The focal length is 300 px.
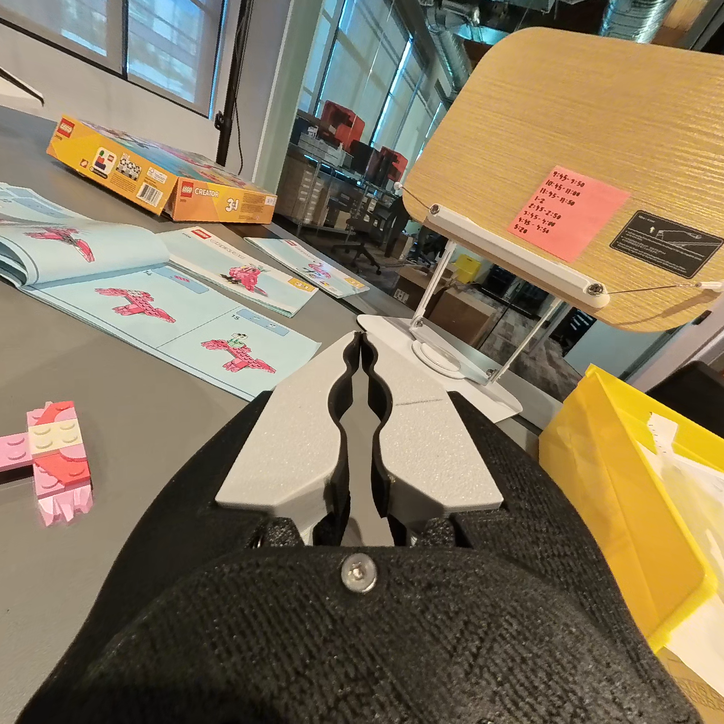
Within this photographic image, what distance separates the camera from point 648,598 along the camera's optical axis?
118 mm

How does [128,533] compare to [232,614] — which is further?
[128,533]

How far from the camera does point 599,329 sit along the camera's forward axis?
12.918 feet

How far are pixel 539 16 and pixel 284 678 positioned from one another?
4945 millimetres

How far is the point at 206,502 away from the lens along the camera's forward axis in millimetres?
65

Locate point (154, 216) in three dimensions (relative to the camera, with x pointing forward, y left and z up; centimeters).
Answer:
(42.9, 29.4, 20.5)

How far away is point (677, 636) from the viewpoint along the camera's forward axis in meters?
0.125

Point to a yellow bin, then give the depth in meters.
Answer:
(626, 509), 0.157 meters

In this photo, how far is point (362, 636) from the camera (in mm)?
43

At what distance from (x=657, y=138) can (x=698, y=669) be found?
399mm

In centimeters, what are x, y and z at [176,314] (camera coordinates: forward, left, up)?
(26.6, 16.3, 4.1)

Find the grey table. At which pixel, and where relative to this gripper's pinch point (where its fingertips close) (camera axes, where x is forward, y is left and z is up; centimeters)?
(137,450), offset (0.8, 11.9, -6.1)

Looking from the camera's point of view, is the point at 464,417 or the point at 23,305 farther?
the point at 23,305

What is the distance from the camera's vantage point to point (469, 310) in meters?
2.722

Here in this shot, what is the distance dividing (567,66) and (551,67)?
15mm

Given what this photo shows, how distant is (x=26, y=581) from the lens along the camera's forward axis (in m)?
0.108

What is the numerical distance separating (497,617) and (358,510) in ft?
0.502

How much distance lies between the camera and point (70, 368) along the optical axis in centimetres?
18.4

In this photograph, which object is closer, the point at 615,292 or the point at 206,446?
the point at 206,446

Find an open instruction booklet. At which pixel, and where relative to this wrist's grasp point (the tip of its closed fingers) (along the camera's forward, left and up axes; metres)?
(168, 309), offset (0.114, 0.170, 0.032)
